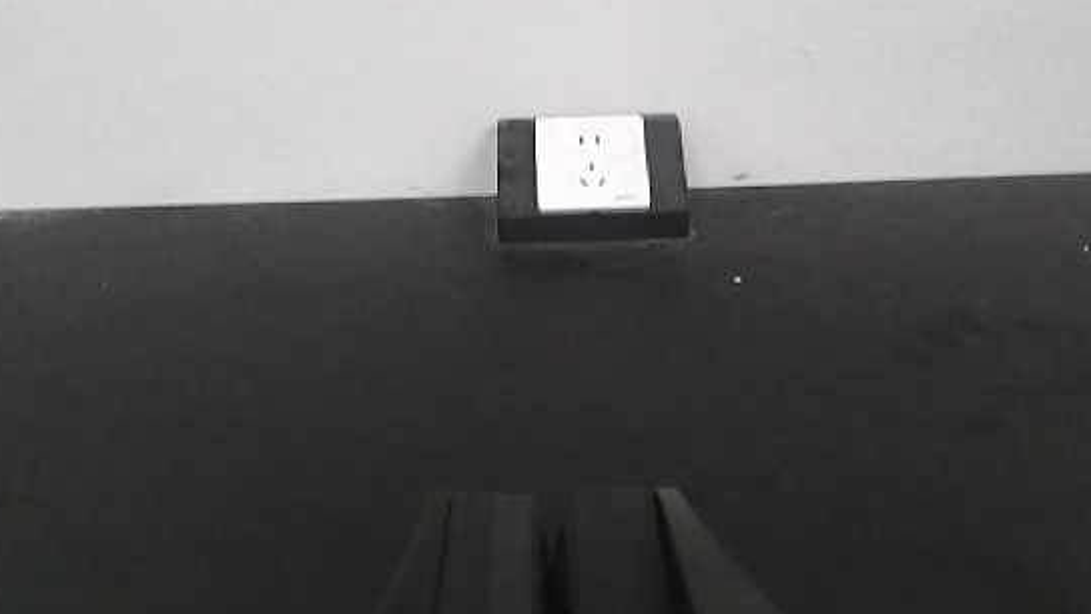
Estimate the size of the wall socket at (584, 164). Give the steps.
Real size ≈ 8.4 cm
Edges: (535, 166), (646, 162)
Size in pixels = √((646 − 535)² + (166 − 162)²) = 111 px
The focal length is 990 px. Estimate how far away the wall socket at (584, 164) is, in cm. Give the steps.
Distance from the camera = focal length × real size / size in pixels = 990 × 8.4 / 111 = 74.9 cm
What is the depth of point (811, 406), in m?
0.576
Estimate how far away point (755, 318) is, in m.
0.654
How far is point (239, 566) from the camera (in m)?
0.482
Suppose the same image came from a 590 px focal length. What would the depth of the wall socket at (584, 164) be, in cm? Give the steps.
Distance from the camera = focal length × real size / size in pixels = 590 × 8.4 / 111 = 44.6 cm
